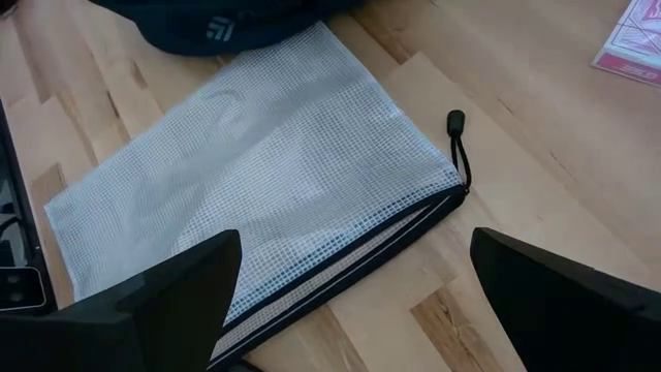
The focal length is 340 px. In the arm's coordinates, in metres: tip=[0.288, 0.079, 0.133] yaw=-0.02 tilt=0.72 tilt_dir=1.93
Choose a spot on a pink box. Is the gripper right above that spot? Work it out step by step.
Pink box: at (630, 55)
Going straight down, the gripper lands at: (404, 268)
Offset right in the image ≈ 0.152 m
Offset up in the image ≈ 0.128 m
Image right, in the arm's axes = (cos(yaw), sin(yaw)) = (cos(-0.02), sin(-0.02)) = (1.000, -0.020)
Image up, in the arm's axes = (-sin(yaw), cos(yaw)) = (0.020, 1.000)
Move = offset right × image right + offset up × image up = 0.152 × (1.000, -0.020) + 0.128 × (0.020, 1.000) = (0.155, 0.125) m
Target = tip + move = (0.288, 0.079) + (0.155, 0.125) = (0.443, 0.204) m
Length of the move = √(0.155² + 0.125²) = 0.199 m
Lined up (within 0.02 m)? 0.199 ≥ 0.02, so no
